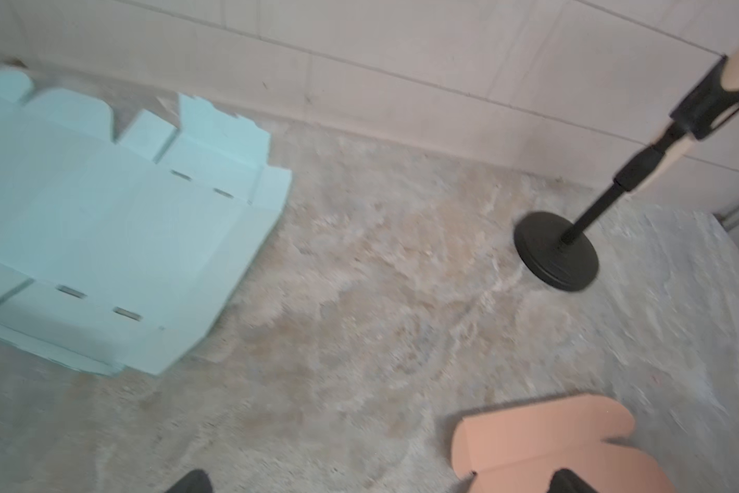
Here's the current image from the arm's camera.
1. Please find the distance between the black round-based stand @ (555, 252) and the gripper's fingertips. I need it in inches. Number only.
16.3
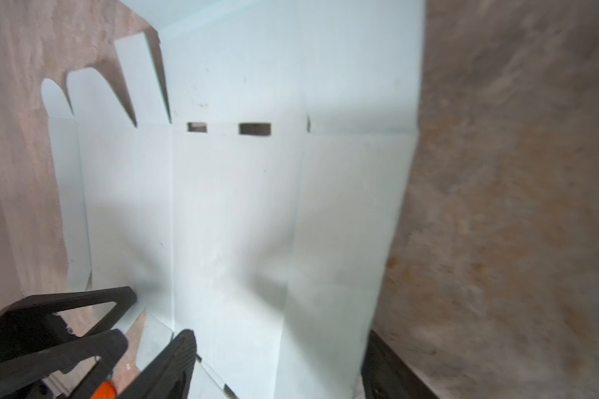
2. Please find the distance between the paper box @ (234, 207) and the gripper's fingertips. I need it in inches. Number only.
2.4
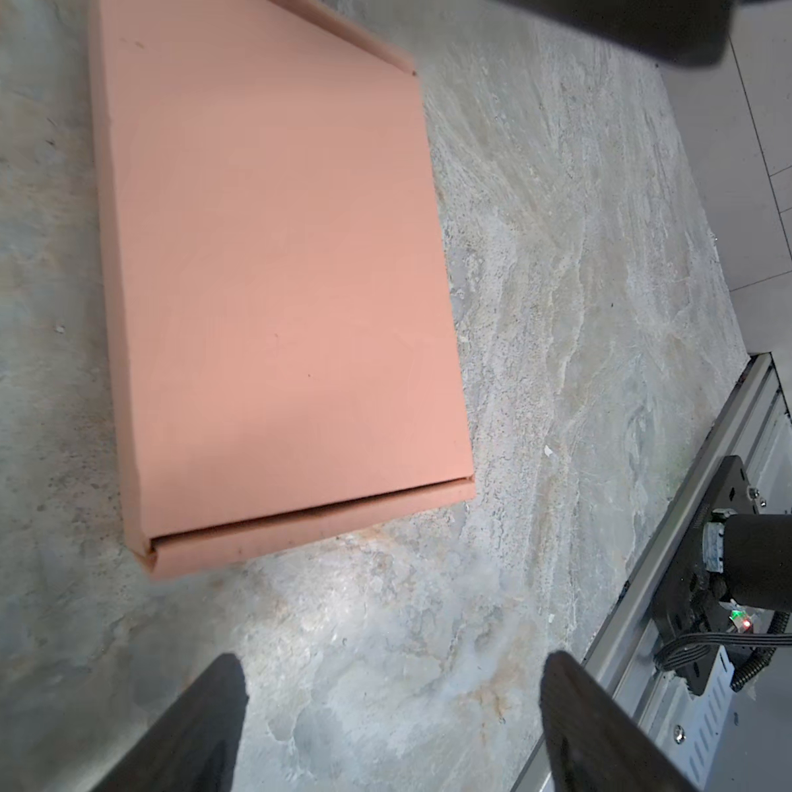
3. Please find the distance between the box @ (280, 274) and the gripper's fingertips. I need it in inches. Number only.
3.8
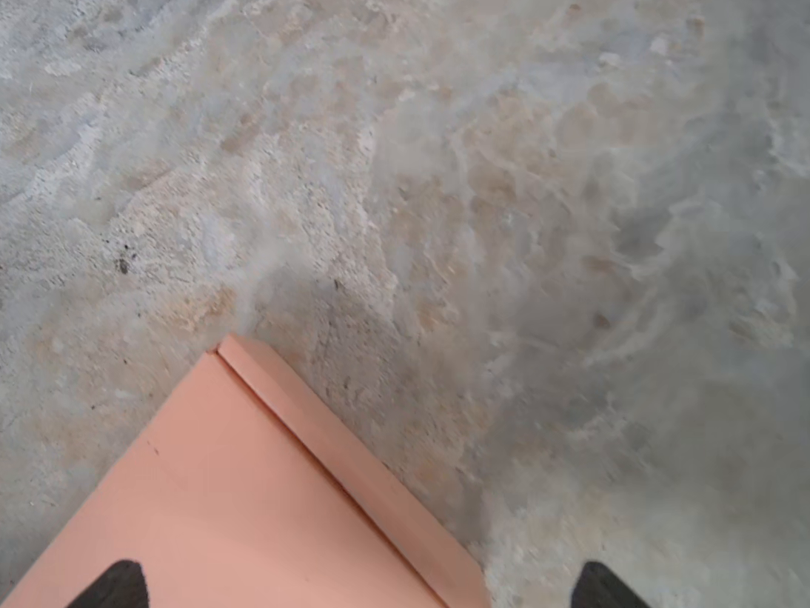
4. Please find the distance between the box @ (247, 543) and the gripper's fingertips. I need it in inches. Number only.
2.1
